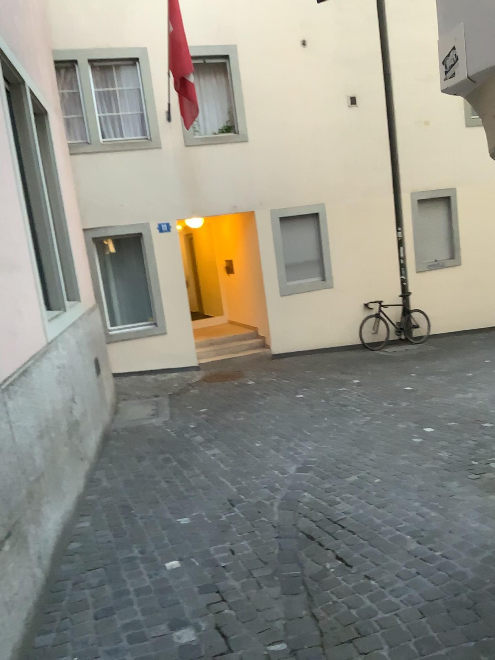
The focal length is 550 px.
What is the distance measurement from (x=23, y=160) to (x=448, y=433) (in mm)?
4469

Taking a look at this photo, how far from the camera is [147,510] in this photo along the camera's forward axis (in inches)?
151

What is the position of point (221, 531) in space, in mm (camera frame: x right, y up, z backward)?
(-154, -1299, -3434)

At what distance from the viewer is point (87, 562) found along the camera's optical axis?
3164 millimetres

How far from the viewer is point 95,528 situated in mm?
3611

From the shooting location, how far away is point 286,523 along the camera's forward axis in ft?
11.3

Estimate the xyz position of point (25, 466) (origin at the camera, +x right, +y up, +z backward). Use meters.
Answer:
(-1.19, -0.77, -2.97)

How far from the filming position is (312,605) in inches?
101

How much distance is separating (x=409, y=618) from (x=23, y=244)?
3188 mm

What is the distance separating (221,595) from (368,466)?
6.12 feet

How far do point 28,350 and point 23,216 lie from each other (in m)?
1.14

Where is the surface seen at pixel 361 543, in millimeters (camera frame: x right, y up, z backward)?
(635, -1226, -3053)

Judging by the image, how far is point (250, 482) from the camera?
4.21m

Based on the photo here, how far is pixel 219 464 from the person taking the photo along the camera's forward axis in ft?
15.4

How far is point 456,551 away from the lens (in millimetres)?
2811

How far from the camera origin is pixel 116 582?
9.59 feet
